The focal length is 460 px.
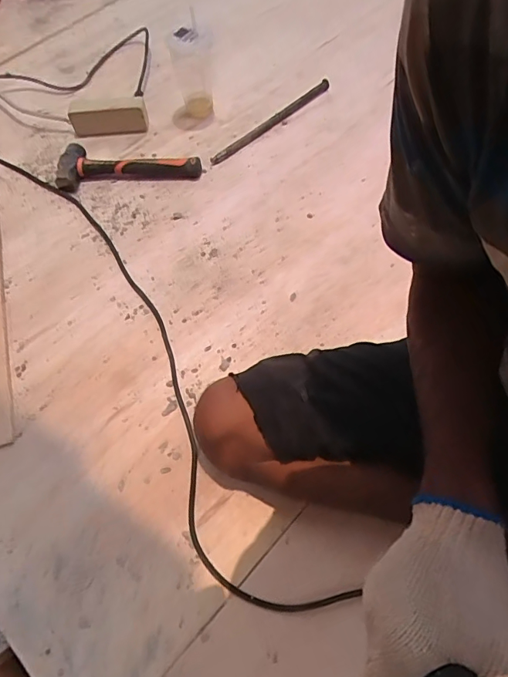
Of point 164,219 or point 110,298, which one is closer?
point 110,298

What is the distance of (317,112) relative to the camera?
100.3 cm

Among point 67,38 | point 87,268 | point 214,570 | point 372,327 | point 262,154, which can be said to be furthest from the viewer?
point 67,38

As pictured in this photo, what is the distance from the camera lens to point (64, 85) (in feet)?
3.290

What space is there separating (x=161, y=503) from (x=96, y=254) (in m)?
0.452

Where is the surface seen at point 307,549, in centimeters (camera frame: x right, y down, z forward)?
(6.8, 26.7, 58.4)

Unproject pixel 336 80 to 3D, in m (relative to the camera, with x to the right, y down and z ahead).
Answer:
(0.192, -0.596, 1.065)

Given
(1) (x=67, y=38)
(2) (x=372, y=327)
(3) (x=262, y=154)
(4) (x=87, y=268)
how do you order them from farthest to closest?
(1) (x=67, y=38), (3) (x=262, y=154), (4) (x=87, y=268), (2) (x=372, y=327)

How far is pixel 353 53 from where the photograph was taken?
106.4cm

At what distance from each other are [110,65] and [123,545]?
101.9 centimetres

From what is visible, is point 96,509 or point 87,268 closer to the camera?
point 96,509

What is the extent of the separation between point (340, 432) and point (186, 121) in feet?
2.552

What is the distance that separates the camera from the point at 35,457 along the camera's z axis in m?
0.657

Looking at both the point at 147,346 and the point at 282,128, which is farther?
the point at 282,128

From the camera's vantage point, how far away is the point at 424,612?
29.3 cm

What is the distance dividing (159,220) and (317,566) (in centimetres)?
63.9

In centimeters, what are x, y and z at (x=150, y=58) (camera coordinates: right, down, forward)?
(-24.2, -65.9, 108.3)

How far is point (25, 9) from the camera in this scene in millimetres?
1061

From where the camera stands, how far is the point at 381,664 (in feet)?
0.962

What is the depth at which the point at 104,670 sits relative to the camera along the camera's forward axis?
1.772ft

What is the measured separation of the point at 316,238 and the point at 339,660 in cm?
63.1

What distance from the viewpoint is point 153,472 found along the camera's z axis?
64.7 cm

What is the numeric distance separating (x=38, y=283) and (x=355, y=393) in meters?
0.570
